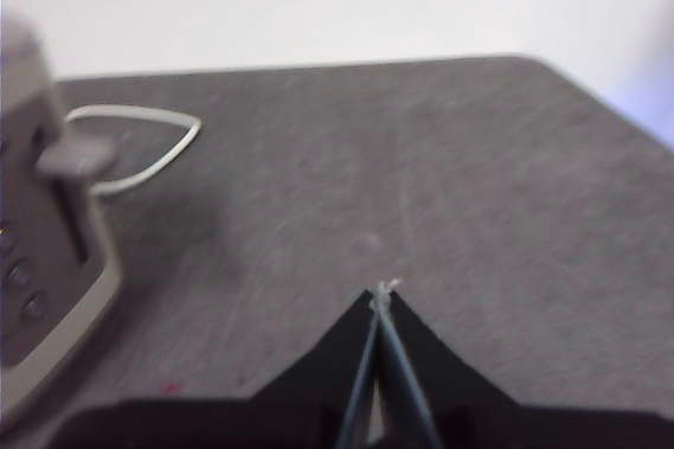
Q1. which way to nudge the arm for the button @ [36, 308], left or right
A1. left

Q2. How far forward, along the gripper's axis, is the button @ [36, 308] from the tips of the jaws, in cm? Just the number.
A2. 10.5

